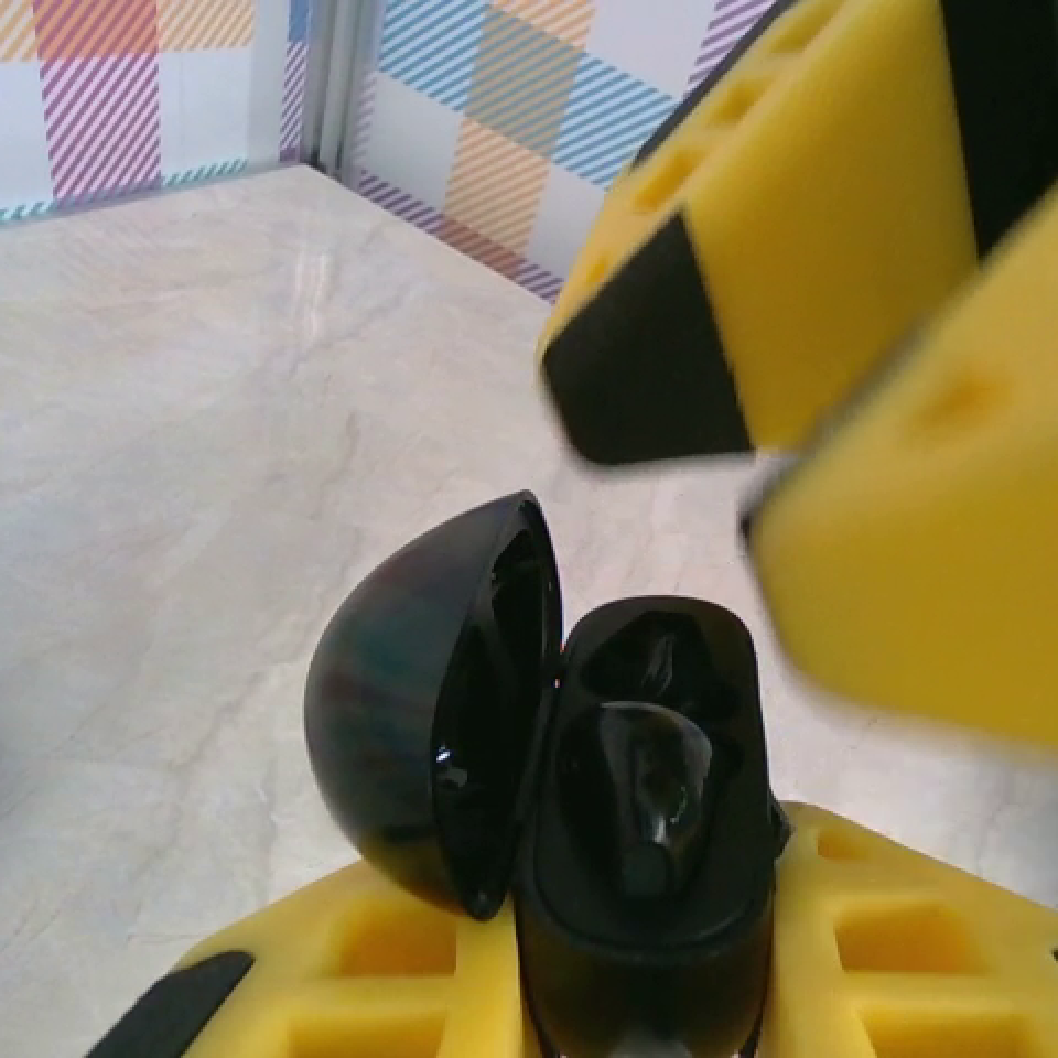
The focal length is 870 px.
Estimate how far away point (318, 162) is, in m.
0.77
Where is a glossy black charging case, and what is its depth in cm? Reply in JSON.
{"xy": [580, 776], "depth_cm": 7.1}
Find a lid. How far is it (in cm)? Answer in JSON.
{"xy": [433, 666], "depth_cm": 6.4}
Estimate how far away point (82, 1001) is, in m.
0.26
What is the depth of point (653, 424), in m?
0.09
